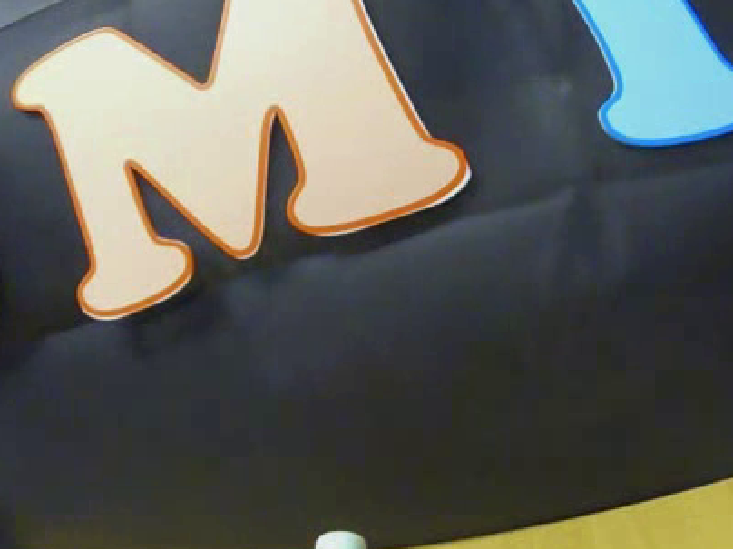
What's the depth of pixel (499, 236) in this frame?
470 mm
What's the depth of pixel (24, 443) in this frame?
511 mm
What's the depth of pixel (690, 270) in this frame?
448 mm
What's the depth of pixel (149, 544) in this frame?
544 mm
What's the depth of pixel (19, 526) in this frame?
536 mm
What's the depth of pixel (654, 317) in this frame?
457 mm
